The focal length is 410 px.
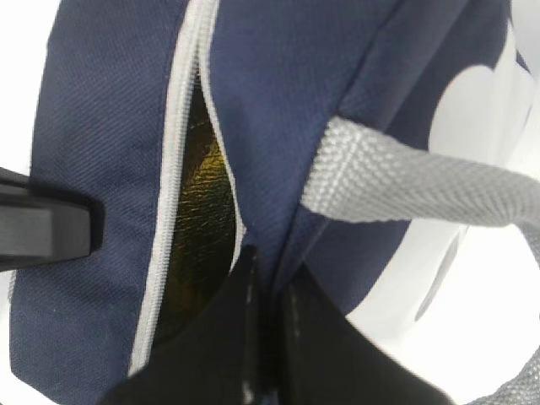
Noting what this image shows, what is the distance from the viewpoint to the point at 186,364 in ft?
0.213

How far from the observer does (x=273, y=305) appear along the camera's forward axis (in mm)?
98

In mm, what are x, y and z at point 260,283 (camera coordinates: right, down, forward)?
(-3, 22, 96)

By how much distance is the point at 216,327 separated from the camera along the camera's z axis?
0.077 metres

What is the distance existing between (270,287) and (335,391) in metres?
0.042

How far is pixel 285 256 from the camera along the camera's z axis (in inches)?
3.84

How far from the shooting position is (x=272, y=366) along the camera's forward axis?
97 mm

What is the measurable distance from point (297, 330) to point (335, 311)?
11 millimetres

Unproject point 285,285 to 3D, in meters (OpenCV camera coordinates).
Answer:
(0.003, 0.022, 0.093)

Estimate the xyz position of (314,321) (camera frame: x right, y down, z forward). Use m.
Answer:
(0.008, 0.026, 0.079)

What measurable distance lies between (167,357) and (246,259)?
4.0 centimetres

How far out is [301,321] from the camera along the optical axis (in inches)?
3.11

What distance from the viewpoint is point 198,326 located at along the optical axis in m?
0.078

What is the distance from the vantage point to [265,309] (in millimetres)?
97

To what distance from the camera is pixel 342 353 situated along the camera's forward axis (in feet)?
0.226
